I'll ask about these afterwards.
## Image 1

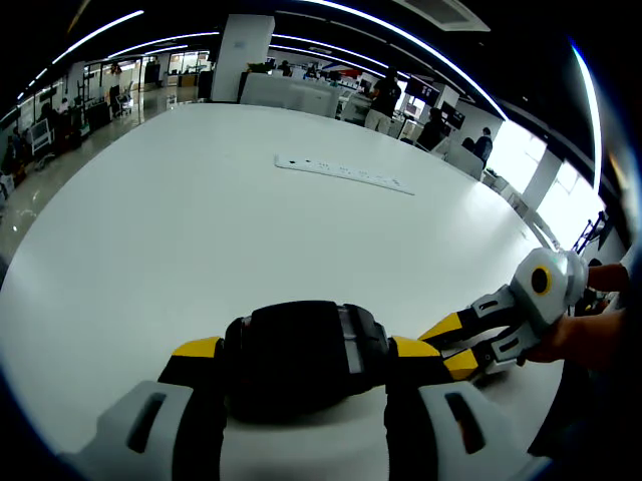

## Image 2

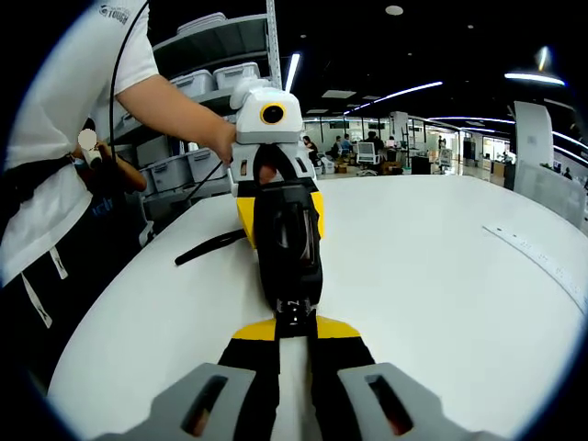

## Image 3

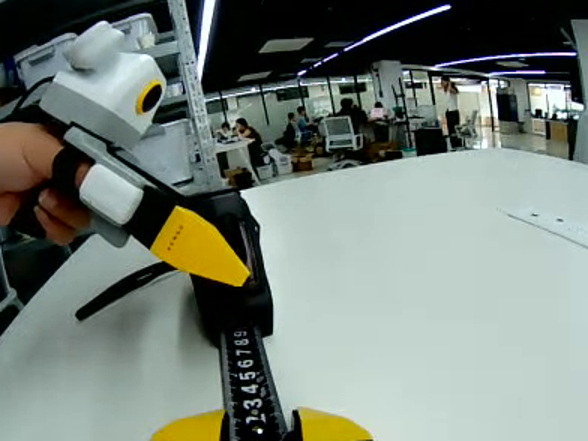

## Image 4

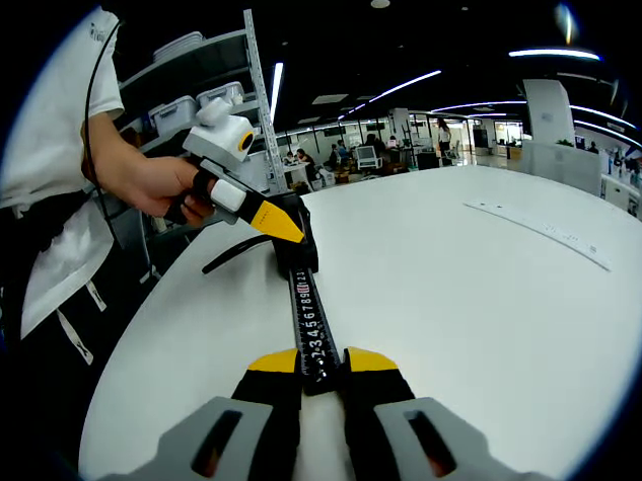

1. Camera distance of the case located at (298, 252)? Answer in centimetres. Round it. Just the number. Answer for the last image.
22
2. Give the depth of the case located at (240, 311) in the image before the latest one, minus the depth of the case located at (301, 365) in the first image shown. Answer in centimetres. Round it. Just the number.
10
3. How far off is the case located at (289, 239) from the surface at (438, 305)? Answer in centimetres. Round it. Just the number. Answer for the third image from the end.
13
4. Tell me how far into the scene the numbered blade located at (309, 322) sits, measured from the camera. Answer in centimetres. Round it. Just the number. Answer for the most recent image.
14
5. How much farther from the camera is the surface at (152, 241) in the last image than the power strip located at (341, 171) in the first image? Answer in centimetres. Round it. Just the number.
63
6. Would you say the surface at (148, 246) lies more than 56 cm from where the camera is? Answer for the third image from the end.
no
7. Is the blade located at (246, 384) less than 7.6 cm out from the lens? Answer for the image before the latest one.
no
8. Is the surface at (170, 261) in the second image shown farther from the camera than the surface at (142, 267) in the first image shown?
yes
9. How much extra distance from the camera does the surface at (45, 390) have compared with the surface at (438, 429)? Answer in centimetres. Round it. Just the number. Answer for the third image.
4
